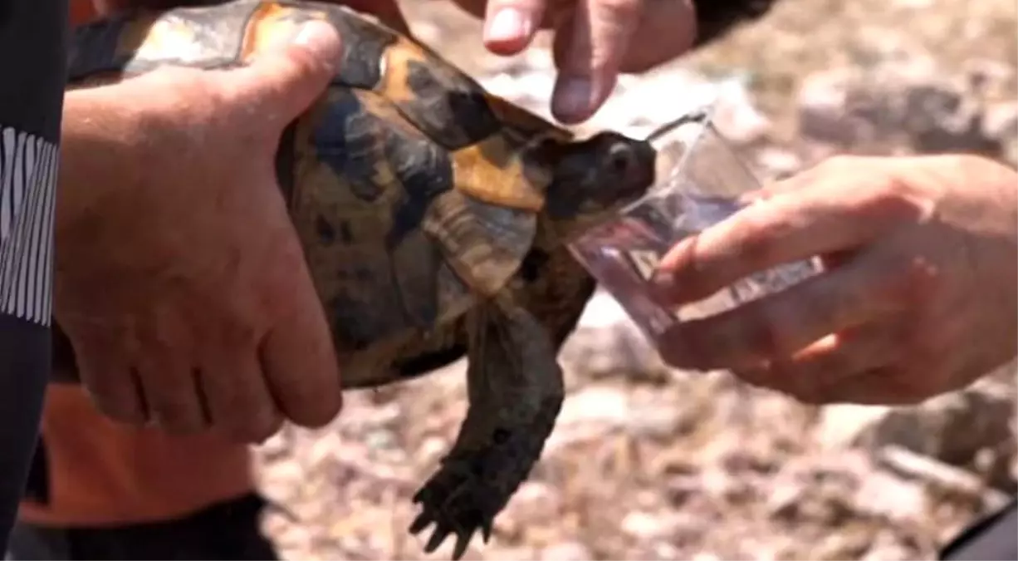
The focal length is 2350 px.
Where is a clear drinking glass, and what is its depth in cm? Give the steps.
Position in the image: (672, 218)
Edge pixels: (632, 319), (721, 135)
Size in the image = √((721 - 632)² + (319 - 135)²) = 204 px
Actual size ≈ 6.5 cm
Distance from the camera = focal length · actual size / size in the image = 2350 · 6.5 / 204 = 74.9 cm
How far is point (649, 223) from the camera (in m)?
0.742
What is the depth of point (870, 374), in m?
0.772
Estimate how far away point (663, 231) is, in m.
0.738
